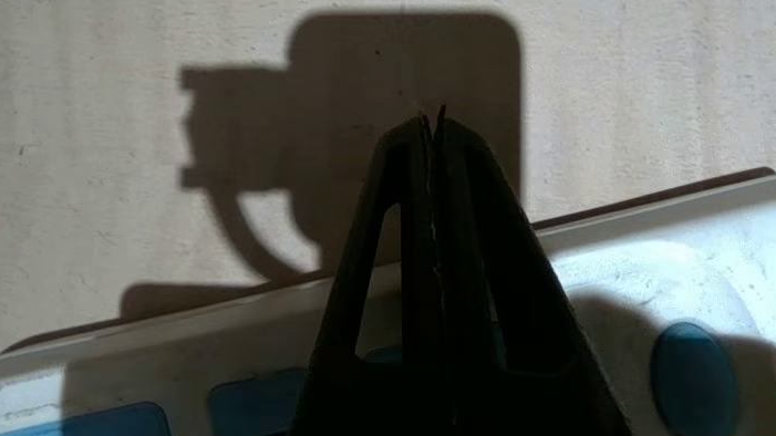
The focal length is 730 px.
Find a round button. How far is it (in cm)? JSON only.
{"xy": [693, 373], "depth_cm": 11.3}
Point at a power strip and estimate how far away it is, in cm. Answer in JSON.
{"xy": [743, 299], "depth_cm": 11.4}
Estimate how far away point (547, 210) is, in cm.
14.7
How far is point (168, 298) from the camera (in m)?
0.15
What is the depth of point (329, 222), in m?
0.15
